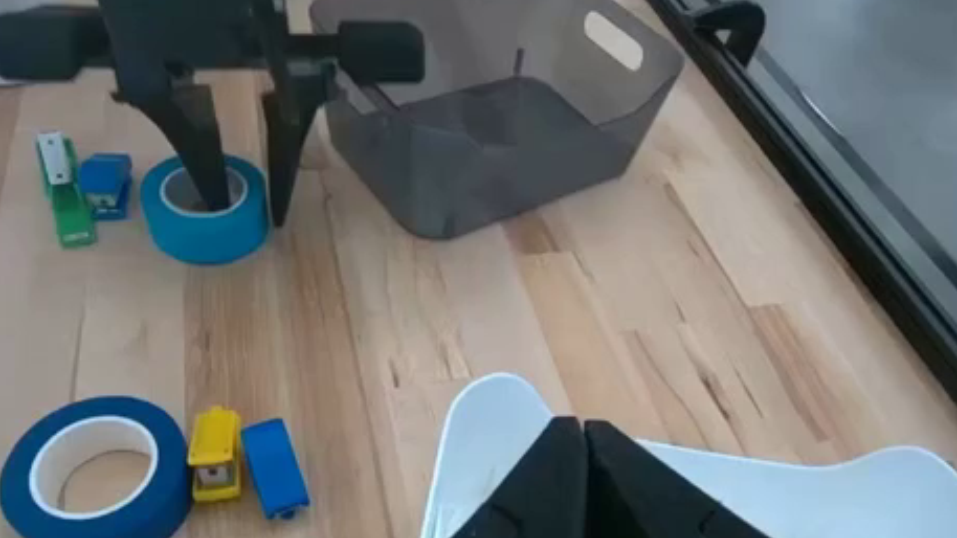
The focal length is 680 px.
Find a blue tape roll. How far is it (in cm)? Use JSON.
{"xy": [109, 536], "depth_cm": 24.0}
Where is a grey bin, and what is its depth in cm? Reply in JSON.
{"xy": [468, 145], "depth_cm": 34.1}
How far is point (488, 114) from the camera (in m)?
0.479
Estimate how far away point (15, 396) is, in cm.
28.8
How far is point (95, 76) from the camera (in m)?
0.428
